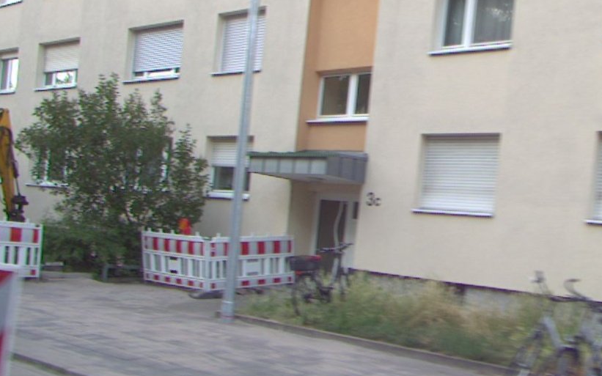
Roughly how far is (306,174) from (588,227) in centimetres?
547

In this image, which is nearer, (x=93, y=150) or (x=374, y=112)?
(x=374, y=112)

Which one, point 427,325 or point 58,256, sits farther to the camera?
point 58,256

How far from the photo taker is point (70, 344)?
8.57 meters

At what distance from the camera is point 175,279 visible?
15.1 m

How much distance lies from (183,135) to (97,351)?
10761 millimetres

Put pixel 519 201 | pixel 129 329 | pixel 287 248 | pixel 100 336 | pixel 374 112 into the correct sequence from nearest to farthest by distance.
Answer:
pixel 100 336, pixel 129 329, pixel 519 201, pixel 374 112, pixel 287 248

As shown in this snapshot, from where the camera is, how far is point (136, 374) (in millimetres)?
7340

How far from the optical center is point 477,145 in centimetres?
1253

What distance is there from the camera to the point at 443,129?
12919 mm

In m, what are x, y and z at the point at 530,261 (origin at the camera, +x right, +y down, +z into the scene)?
(3.68, 1.10, 11.28)

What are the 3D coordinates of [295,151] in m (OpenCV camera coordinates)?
(-0.06, -0.74, 15.79)

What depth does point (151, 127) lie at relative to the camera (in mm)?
15938

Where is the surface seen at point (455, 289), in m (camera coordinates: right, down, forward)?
(2.72, 1.71, 12.60)

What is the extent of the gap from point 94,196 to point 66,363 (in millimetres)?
9037

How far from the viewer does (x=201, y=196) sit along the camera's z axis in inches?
642

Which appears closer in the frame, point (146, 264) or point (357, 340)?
point (357, 340)

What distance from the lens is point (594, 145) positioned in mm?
10703

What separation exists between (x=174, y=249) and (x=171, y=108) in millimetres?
5204

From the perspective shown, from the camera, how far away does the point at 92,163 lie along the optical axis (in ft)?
51.9

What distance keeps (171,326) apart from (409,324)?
10.9 feet

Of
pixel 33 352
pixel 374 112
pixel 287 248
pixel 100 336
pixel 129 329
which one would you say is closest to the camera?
pixel 33 352

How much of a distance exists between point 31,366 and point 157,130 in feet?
34.1
